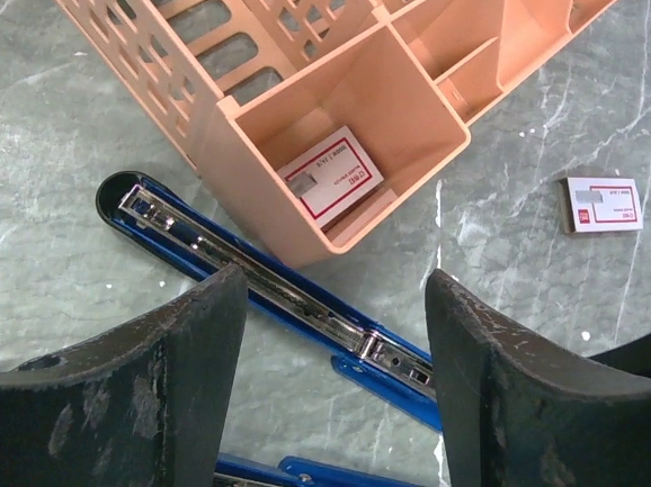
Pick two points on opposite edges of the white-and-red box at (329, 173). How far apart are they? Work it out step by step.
Actual size ~ 3.7 cm
Opposite edges: (312, 149), (352, 206)
Size in the image = sqrt((352 - 312)**2 + (206 - 149)**2) = 70 px
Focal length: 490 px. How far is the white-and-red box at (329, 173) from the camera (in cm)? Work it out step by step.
Distance = focal length * actual size / size in the image = 490 * 3.7 / 70 = 25.9 cm
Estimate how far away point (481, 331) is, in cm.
9.3
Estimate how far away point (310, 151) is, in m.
0.256
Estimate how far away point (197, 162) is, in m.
0.235
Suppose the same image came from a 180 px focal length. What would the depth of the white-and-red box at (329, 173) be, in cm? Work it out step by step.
Distance = focal length * actual size / size in the image = 180 * 3.7 / 70 = 9.5 cm
